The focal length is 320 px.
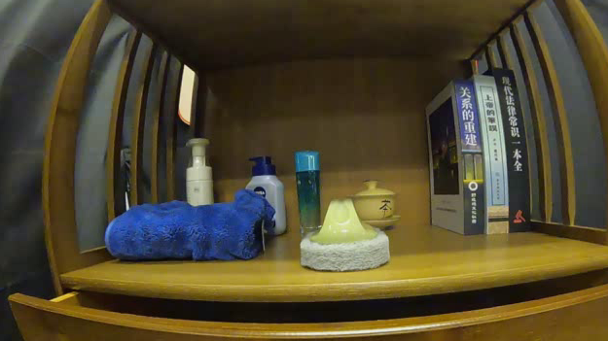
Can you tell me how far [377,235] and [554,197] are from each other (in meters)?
0.272

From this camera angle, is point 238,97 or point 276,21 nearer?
point 276,21

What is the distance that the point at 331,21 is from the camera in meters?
0.477

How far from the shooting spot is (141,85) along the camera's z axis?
0.423 metres

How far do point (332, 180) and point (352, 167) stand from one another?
0.047m

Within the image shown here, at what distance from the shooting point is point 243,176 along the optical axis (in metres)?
0.610

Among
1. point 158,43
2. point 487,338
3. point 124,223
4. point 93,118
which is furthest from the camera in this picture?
point 93,118

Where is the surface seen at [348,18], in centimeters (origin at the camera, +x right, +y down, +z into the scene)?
(6.1, -29.0, 46.5)

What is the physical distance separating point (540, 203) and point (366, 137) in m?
0.339

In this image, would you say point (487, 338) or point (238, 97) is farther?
point (238, 97)

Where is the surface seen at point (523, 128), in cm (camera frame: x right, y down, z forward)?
(31.6, -8.8, 38.8)

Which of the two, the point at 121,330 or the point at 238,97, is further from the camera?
the point at 238,97

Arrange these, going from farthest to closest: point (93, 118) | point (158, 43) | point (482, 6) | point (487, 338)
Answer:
point (93, 118)
point (158, 43)
point (482, 6)
point (487, 338)

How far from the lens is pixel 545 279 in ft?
0.623

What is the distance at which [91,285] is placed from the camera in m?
0.232

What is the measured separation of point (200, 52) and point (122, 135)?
26.7cm

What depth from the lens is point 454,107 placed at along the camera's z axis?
0.422 m

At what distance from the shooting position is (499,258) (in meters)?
0.233

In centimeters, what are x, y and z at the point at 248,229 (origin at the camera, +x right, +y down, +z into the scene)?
(-5.6, 6.6, 30.9)

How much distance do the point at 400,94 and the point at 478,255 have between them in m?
0.434

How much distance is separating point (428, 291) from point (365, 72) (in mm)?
530

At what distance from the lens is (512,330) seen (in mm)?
117

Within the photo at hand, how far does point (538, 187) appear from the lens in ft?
1.193
